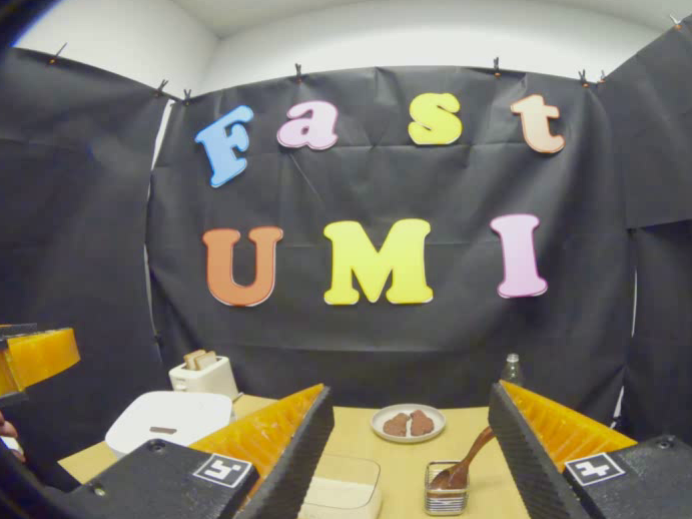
- The toaster near (205, 375) or the chopstick holder near (447, 501), which one's closer? Format: JSON
- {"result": "chopstick holder"}
- How far does the camera sit from the plate near (407, 423)? Give it in millimetres. Format: JSON
- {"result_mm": 749}
- What distance is pixel (561, 189) from the camera at? Give it in millimetres. Format: JSON
- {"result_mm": 924}
- For this image, determine the depth of pixel (250, 108). Give it in millimetres. Format: JSON
- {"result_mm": 1165}
